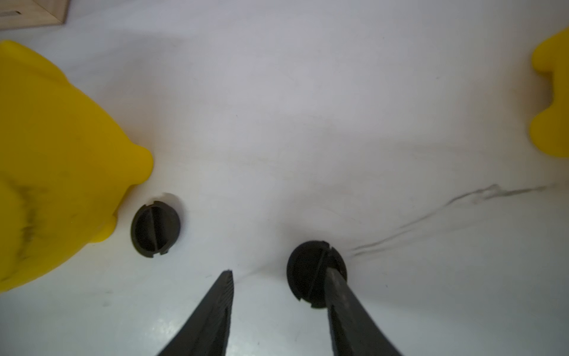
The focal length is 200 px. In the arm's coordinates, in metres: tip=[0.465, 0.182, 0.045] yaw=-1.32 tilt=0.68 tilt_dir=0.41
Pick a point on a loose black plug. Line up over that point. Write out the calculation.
Loose black plug: pixel (310, 271)
Going straight down, the gripper lands at: (284, 269)
Error right in the image ≈ 0.016 m
Error up in the image ≈ -0.001 m
Image right, in the arm's axes = (cos(yaw), sin(yaw)) = (cos(-1.32), sin(-1.32)) = (0.248, -0.969)
Image up, in the arm's axes = (-sin(yaw), cos(yaw)) = (0.969, 0.248)
Move = error right × image right + error up × image up = 0.016 × (0.248, -0.969) + (-0.001) × (0.969, 0.248) = (0.003, -0.016) m
Target = tip + move = (0.465, 0.182) + (0.003, -0.016) = (0.468, 0.166) m
Distance to move = √(0.003² + (-0.016)²) = 0.016 m
Lined up before moving (within 0.02 m)? 0.016 < 0.02, so yes
